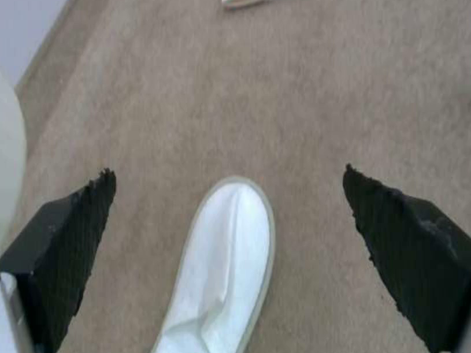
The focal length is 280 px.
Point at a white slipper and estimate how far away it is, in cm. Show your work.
Position in the image: (224, 272)
Edges: (180, 264), (266, 292)
Span in pixels = sqrt((266 - 180)^2 + (292 - 264)^2) = 90 px
Real span ≈ 10.5 cm
Depth = focal length * real span / span in pixels = 280 * 10.5 / 90 = 32.7 cm
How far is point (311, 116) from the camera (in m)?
0.392
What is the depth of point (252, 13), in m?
0.522
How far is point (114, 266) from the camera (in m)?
0.396
